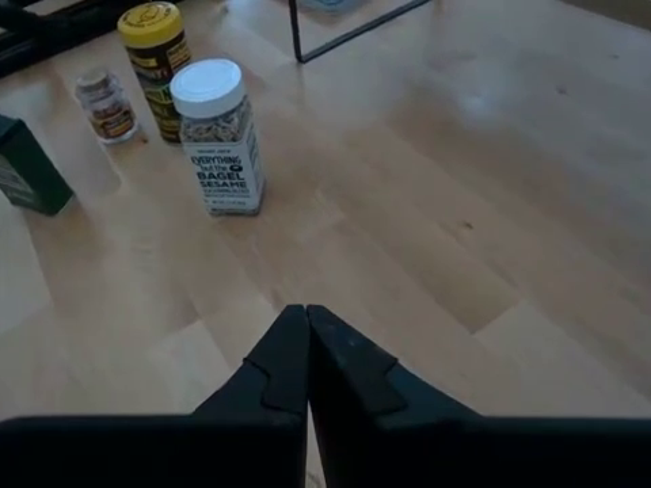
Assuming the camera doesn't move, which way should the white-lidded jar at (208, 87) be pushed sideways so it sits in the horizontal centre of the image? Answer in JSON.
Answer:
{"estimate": "right"}
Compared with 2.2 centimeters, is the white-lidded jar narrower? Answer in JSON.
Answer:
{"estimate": false}
